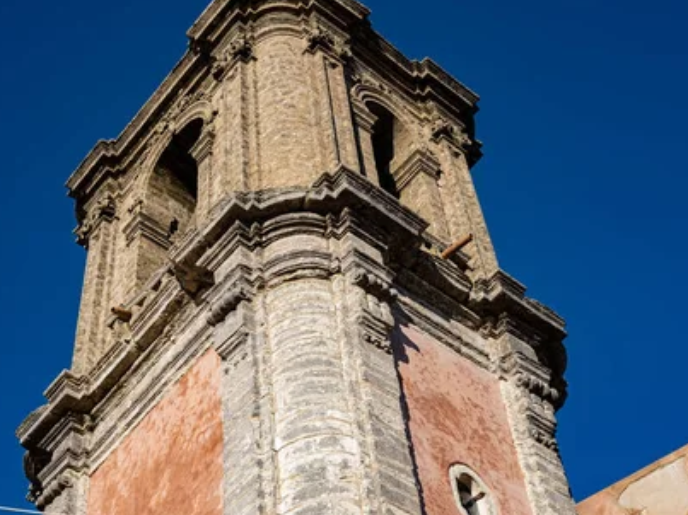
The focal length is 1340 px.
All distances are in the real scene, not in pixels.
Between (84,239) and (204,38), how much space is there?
3307 millimetres

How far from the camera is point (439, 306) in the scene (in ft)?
43.0

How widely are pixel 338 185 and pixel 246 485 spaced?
3300mm

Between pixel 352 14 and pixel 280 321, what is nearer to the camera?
pixel 280 321

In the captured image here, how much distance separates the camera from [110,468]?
13.3 meters

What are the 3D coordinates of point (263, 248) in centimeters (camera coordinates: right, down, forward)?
(-73, -9, 1223)

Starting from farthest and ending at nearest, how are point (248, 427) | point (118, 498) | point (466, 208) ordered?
point (466, 208) > point (118, 498) > point (248, 427)

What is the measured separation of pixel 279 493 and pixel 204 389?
2384 millimetres

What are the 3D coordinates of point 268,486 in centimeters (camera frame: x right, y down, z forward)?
(-57, 173, 1007)

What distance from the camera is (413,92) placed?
57.9ft

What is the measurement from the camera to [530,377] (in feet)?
42.8

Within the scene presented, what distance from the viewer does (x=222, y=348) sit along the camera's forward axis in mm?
11624

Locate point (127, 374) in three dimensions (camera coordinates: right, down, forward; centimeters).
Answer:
(-224, 121, 1379)

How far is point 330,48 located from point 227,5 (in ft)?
4.91

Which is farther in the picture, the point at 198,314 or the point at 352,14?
the point at 352,14

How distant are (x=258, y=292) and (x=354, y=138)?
3.42 meters

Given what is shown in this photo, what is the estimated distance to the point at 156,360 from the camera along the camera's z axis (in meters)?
13.4

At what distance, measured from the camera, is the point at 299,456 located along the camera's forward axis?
10109 millimetres

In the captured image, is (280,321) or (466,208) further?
(466,208)

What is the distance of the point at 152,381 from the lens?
1322 cm

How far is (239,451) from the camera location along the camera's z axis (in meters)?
10.6

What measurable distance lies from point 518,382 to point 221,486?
3.42 metres

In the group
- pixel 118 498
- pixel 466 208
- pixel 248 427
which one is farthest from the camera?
pixel 466 208
